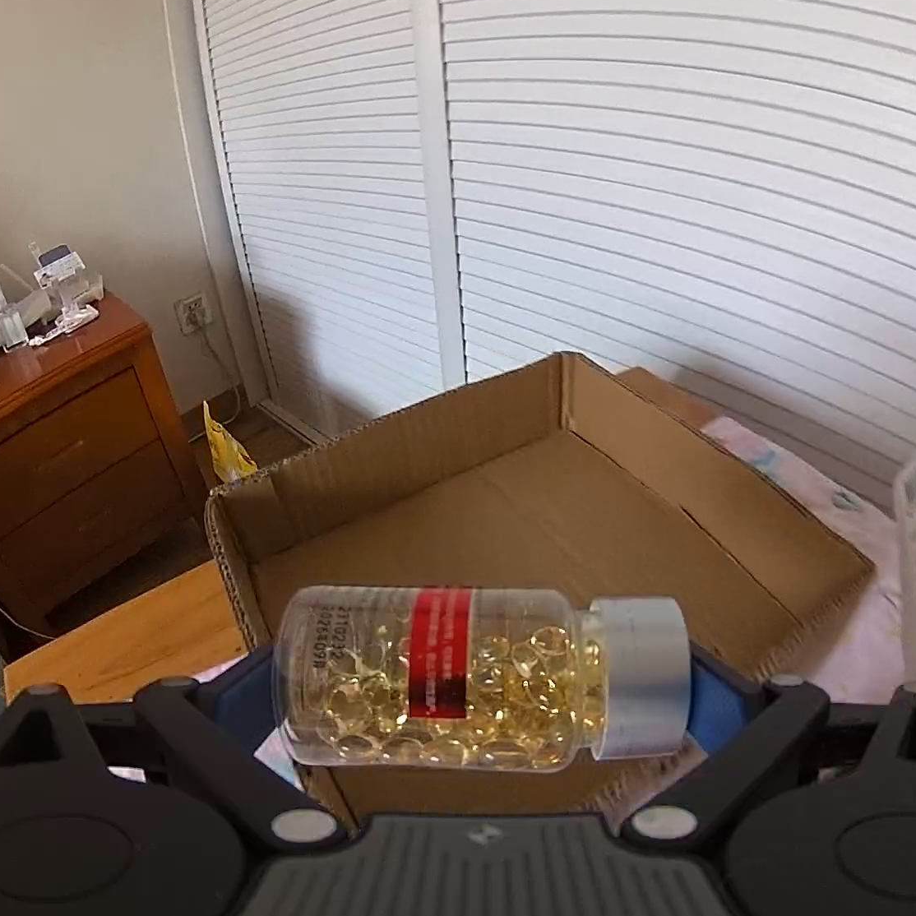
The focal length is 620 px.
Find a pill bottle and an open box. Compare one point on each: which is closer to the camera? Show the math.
Pill bottle: at (459, 677), depth ≈ 12.2 cm
Open box: at (557, 525), depth ≈ 36.5 cm
Depths: 12.2 < 36.5
Closer to the camera: pill bottle
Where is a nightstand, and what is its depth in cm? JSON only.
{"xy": [56, 442], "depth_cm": 82.1}
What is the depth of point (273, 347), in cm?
137.6
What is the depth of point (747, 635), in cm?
29.1
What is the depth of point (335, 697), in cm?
12.3
